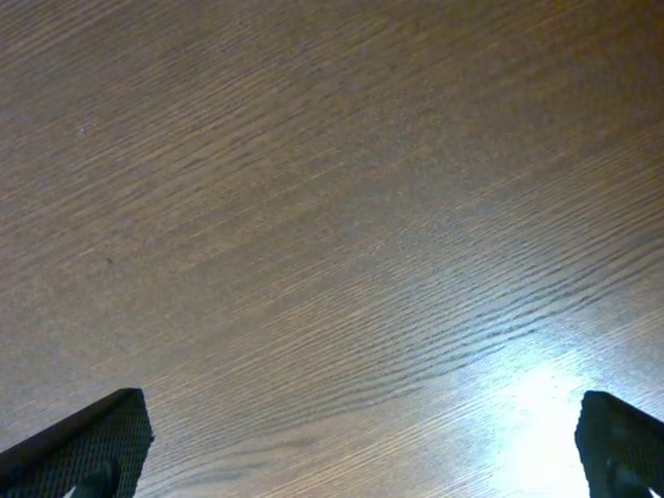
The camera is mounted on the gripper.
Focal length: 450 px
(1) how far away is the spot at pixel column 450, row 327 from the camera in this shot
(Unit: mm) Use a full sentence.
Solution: Seen from the camera, the spot at pixel column 450, row 327 lies at a depth of 278 millimeters.
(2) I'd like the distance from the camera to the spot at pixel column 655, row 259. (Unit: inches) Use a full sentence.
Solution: The distance between the lens and the spot at pixel column 655, row 259 is 10.7 inches.
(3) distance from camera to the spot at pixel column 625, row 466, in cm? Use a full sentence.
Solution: The depth of the spot at pixel column 625, row 466 is 7.5 centimeters.
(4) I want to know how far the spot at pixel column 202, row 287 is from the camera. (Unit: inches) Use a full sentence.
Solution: Relative to the camera, the spot at pixel column 202, row 287 sits at a depth of 10.7 inches.
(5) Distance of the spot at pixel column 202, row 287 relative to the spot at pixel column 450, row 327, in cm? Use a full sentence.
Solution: The estimated distance from the spot at pixel column 202, row 287 to the spot at pixel column 450, row 327 is 15.3 centimeters.
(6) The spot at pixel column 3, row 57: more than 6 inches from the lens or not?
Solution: Yep.
